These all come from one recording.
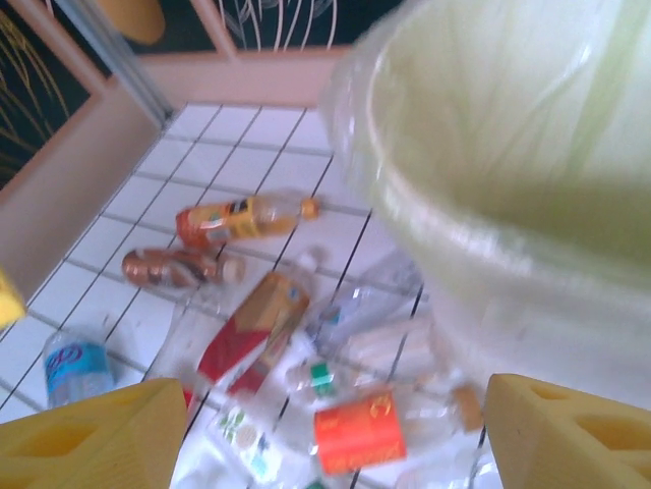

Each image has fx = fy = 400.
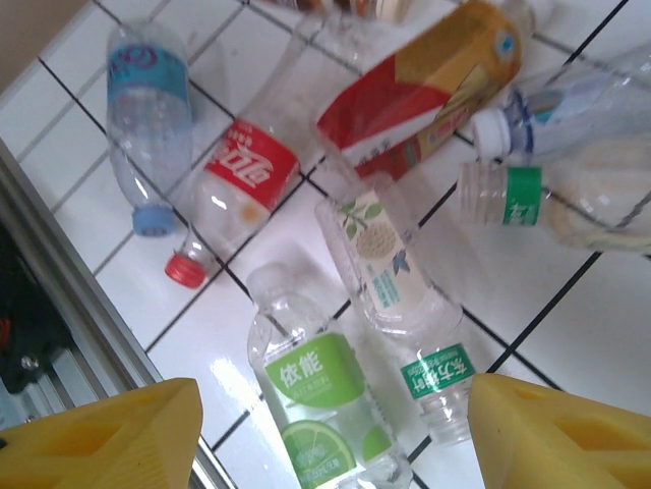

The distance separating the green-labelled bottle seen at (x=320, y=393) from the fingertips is 142 millimeters.
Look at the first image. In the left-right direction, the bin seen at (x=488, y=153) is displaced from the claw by 148 millimeters to the right.
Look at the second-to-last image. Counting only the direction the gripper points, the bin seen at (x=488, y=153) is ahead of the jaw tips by 302 millimeters.
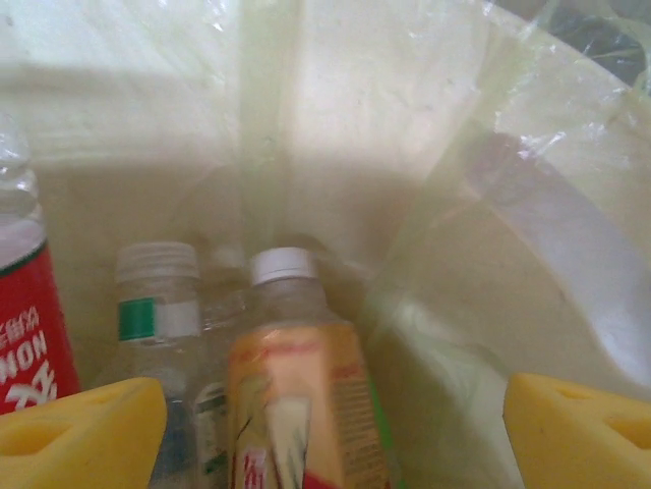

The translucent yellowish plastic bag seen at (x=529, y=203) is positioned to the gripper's right.
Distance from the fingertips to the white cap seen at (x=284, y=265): 106 millimeters.
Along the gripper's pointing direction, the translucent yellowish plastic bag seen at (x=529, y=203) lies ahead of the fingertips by 49 millimeters.
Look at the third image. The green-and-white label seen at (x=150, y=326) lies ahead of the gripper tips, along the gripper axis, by 86 millimeters.
